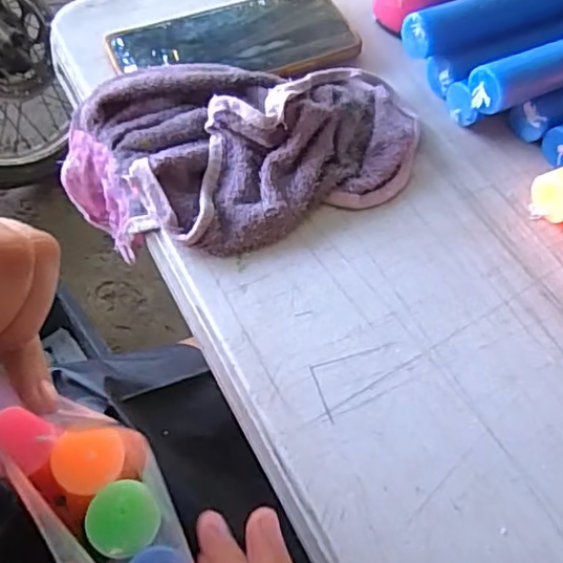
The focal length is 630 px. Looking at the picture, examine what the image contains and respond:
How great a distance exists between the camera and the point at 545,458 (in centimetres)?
29.9

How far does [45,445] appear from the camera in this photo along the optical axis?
0.264 m

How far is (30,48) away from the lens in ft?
3.765

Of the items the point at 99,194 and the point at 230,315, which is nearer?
the point at 230,315

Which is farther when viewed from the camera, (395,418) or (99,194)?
(99,194)

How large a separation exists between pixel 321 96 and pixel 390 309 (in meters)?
0.134

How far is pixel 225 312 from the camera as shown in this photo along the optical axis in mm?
336

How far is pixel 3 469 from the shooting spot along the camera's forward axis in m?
0.261

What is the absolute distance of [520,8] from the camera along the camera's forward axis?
409 mm

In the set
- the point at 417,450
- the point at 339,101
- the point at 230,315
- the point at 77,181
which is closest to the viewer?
the point at 417,450

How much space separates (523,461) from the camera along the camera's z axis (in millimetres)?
298

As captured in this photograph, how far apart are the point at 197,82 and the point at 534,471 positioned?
286mm

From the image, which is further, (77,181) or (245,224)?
(77,181)

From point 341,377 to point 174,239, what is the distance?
0.118 m

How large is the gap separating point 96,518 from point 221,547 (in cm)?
5.1

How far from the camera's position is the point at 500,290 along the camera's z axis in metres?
0.347

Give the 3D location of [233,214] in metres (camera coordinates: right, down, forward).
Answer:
(-0.026, -0.038, 0.349)

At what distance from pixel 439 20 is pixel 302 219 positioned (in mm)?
162

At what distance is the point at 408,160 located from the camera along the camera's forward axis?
0.382 meters

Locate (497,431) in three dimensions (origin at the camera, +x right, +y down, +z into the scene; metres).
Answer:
(0.106, 0.073, 0.305)

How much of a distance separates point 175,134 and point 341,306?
0.144m

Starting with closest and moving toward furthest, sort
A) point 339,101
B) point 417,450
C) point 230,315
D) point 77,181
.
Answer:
point 417,450, point 230,315, point 339,101, point 77,181

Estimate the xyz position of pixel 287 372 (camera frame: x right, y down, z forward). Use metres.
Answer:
(0.004, 0.046, 0.319)
